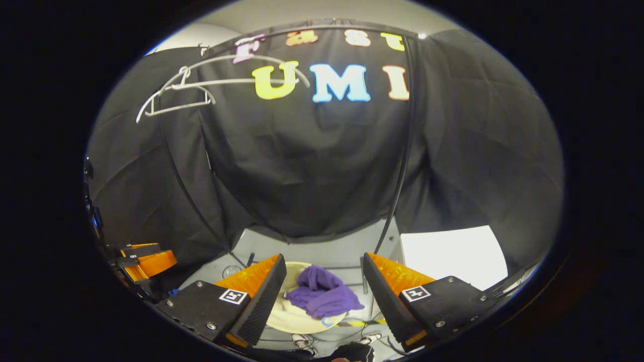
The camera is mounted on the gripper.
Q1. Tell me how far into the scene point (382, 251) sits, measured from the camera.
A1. 43.1 inches

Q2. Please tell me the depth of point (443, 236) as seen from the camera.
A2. 19.5 inches

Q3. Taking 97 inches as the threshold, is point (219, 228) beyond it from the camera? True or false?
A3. false

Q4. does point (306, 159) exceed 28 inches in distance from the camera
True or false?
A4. true

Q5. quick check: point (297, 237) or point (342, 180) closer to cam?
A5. point (342, 180)

